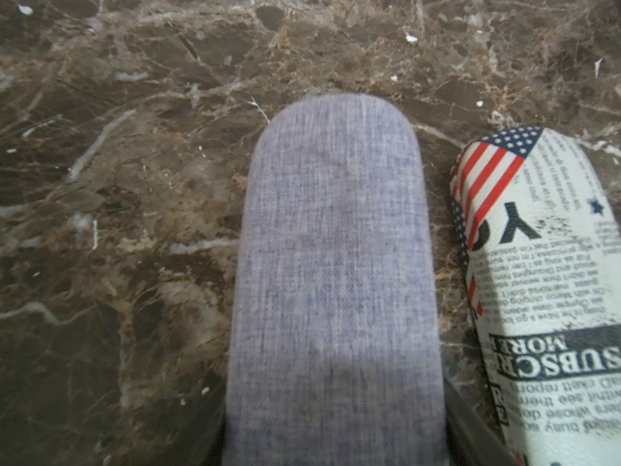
Query: The spot at pixel 361,316 — depth? Tell me briefly.
Result: Close to 6.8 centimetres.
Query: Calculate the distance from the spot at pixel 563,30 to the spot at pixel 361,316. Answer in a sentence.
Result: That's roughly 24.7 centimetres.
Query: Quick check: how far is the spot at pixel 189,224 from the spot at pixel 308,246? Tell me briefly.
Result: Roughly 7.6 centimetres.
